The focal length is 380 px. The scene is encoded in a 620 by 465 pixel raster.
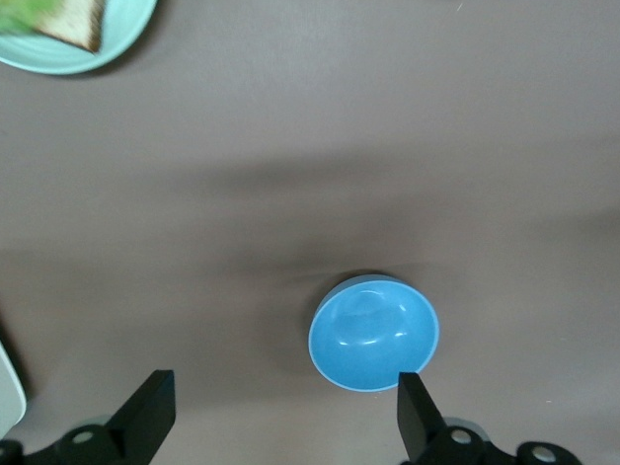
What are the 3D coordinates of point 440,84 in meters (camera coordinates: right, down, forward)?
(0.123, -0.139, 0.358)

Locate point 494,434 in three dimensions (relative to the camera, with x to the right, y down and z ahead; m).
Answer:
(0.250, 0.275, 0.511)

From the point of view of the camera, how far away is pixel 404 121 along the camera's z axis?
1.208ft

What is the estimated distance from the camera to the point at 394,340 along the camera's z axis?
1.405ft

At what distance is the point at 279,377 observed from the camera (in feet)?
1.512

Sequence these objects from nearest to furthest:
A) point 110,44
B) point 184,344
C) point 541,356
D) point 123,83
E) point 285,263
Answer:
point 110,44 → point 123,83 → point 285,263 → point 184,344 → point 541,356

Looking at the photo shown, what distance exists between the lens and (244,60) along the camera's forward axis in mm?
343

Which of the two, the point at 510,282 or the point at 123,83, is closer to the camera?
the point at 123,83

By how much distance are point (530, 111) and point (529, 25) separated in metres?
0.076

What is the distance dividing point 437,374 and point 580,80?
0.355m

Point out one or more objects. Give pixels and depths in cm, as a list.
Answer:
- blue bowl (373, 333): 43.3 cm

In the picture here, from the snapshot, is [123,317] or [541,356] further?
[541,356]

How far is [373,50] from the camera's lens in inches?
13.62

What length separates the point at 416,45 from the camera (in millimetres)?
346

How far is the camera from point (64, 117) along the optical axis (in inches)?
13.82

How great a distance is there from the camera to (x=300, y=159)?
0.375m

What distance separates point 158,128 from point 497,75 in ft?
1.057

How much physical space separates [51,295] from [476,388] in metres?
0.513
